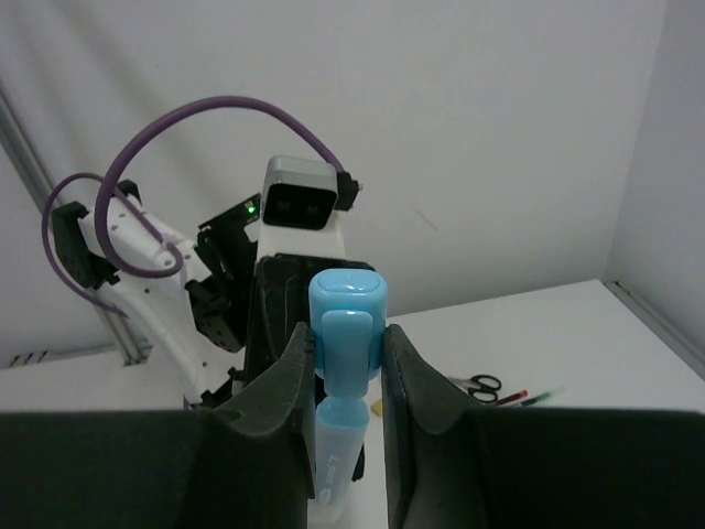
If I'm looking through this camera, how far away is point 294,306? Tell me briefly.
Approximately 252 mm.
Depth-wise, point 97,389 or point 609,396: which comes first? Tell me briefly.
That's point 609,396.
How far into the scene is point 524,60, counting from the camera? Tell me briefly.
The camera is 751 mm from point 524,60.
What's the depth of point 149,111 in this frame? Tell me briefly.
Approximately 730 mm.
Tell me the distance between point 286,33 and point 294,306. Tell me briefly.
roughly 597 mm
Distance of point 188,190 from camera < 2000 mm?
yes
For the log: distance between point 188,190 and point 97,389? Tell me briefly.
It's about 422 mm.
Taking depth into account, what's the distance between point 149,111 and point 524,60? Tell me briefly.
Approximately 654 mm.
